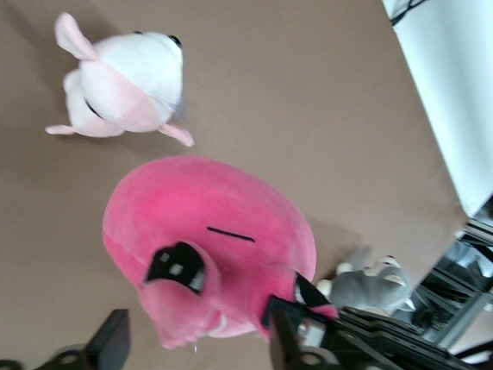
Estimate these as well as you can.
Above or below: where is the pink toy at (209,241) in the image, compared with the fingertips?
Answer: above
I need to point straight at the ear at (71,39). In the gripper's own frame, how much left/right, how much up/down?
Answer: 12.6 centimetres left, then 20.6 centimetres up
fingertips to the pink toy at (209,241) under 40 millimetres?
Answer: nope
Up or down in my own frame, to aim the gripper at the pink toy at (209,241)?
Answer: up
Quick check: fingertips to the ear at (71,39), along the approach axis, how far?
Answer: approximately 15.7 centimetres
